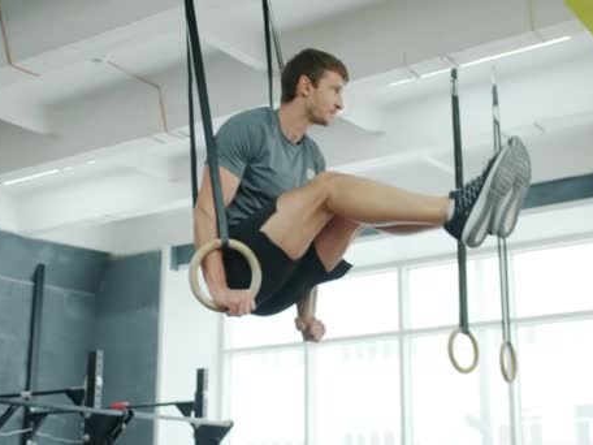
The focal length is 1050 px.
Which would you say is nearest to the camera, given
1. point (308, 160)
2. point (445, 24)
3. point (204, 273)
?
point (204, 273)

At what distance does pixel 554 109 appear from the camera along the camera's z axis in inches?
244

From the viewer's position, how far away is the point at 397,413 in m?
8.22

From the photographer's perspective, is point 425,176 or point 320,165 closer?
point 320,165

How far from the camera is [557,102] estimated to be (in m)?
6.19

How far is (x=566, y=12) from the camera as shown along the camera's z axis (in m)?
4.86

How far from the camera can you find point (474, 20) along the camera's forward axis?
17.0ft

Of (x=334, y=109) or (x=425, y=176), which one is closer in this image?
(x=334, y=109)

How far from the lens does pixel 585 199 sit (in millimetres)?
7230

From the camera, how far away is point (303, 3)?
5.47 metres

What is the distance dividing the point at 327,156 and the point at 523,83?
58.4 inches

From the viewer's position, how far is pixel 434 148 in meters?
6.77

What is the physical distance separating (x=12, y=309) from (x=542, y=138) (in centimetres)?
439

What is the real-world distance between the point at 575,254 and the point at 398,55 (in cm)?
301

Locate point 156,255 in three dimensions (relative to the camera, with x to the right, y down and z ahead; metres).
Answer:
(-1.22, 0.29, 9.22)

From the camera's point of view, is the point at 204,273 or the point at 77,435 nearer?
the point at 204,273

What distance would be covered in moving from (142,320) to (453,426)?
2844mm

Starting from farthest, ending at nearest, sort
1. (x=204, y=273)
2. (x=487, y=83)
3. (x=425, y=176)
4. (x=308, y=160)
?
1. (x=425, y=176)
2. (x=487, y=83)
3. (x=308, y=160)
4. (x=204, y=273)

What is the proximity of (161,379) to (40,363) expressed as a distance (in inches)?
39.7

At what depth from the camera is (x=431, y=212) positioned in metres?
2.94

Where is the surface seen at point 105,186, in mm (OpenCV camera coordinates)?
(-1532, -288, 8471)

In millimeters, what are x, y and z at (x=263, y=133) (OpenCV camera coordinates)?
(-100, -270, 3193)

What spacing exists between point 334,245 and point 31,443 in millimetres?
4253
